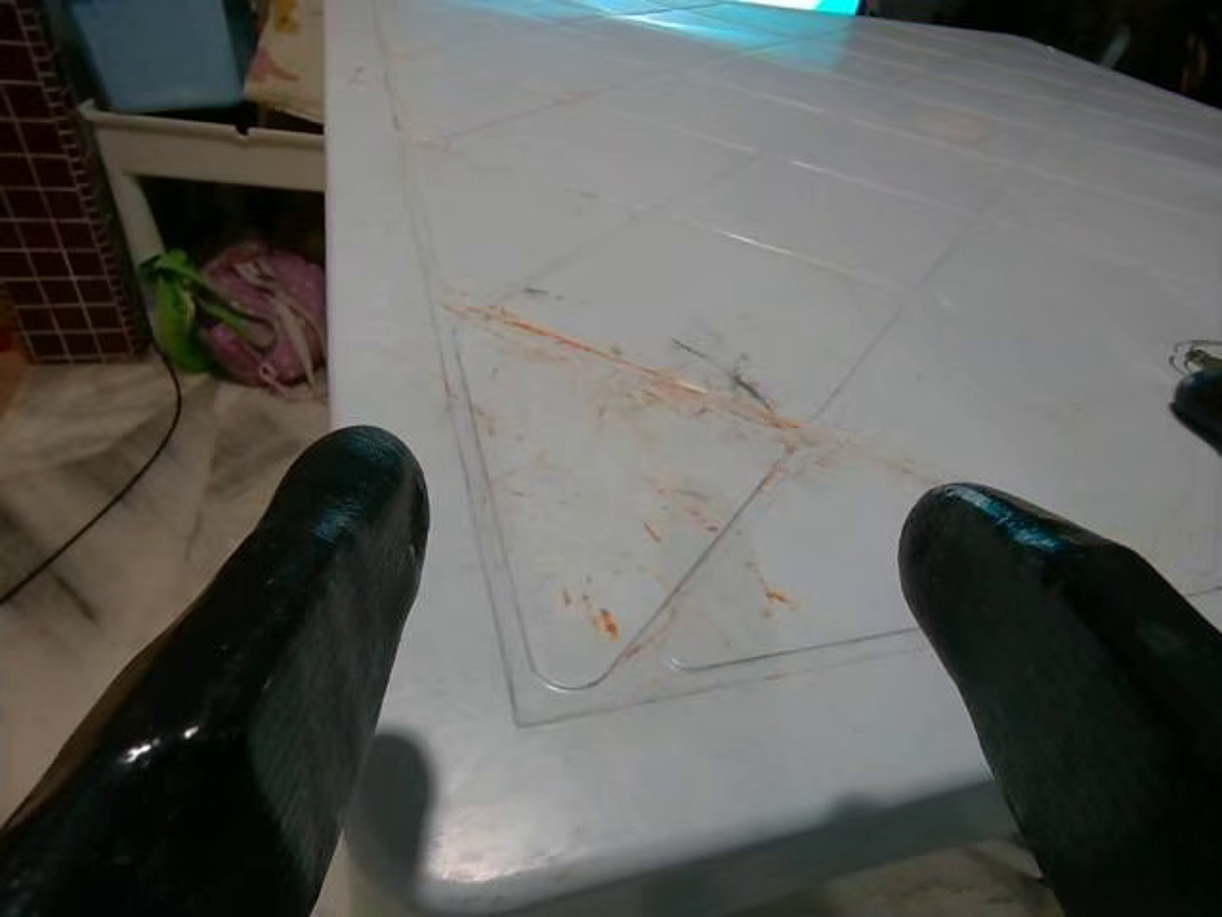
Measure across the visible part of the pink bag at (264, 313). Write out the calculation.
True size: about 22.1 cm
Edge pixels: (264, 243), (264, 384)
Size in the image = 384 - 243 = 141 px
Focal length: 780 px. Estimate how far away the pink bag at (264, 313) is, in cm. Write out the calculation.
Depth = focal length * true size / size in the image = 780 * 22.1 / 141 = 122.3 cm
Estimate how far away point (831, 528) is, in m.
0.193
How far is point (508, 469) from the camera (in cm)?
19.4
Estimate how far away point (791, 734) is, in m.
0.149
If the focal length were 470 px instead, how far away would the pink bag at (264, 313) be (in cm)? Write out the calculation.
Depth = focal length * true size / size in the image = 470 * 22.1 / 141 = 73.7 cm
